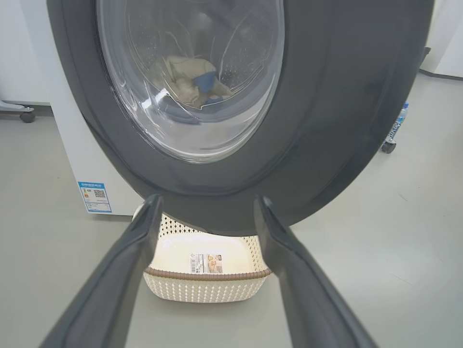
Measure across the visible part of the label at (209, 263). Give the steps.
Real size ≈ 7.6 cm
Edges: (190, 263), (221, 263)
Apparent size = 221 - 190 = 31 px
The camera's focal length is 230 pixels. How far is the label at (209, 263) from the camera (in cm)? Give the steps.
Depth = focal length × real size / apparent size = 230 × 7.6 / 31 = 56.4 cm
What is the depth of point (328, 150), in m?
0.196
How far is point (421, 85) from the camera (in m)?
2.185
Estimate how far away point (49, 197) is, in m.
0.735
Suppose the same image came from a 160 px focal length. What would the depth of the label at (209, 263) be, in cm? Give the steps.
Depth = focal length × real size / apparent size = 160 × 7.6 / 31 = 39.2 cm
